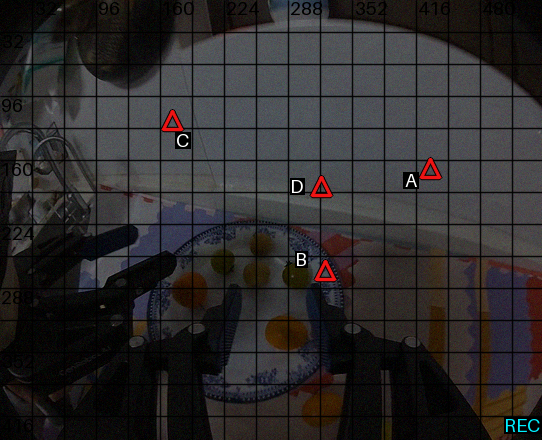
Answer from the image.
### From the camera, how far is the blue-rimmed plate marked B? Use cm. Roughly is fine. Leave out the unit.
22

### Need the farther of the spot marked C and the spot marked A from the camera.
spot marked C

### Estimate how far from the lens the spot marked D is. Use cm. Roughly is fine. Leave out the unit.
24

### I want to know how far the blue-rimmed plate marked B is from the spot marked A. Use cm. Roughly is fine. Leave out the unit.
16

